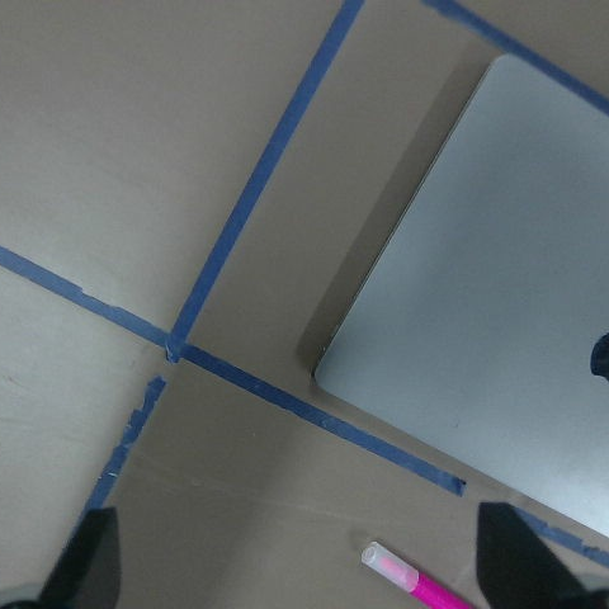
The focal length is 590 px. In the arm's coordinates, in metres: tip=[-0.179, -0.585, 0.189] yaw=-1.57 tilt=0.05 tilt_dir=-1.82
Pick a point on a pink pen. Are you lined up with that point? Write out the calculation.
Pink pen: pixel (376, 557)
Spot straight below the gripper: (255, 360)
Error right in the image ~ 0.074 m
Error up in the image ~ -0.130 m
Image right, in the arm's axes = (cos(yaw), sin(yaw)) = (cos(-1.57), sin(-1.57)) = (0.001, -1.000)
Image up, in the arm's axes = (-sin(yaw), cos(yaw)) = (1.000, 0.001)
Move = error right * image right + error up * image up = 0.074 * (0.001, -1.000) + (-0.130) * (1.000, 0.001) = (-0.130, -0.074) m
Target = tip + move = (-0.179, -0.585) + (-0.130, -0.074) = (-0.309, -0.659) m
Length of the move = sqrt((-0.130)**2 + (-0.074)**2) = 0.150 m
Lined up (within 0.02 m)? 0.150 >= 0.02, so no
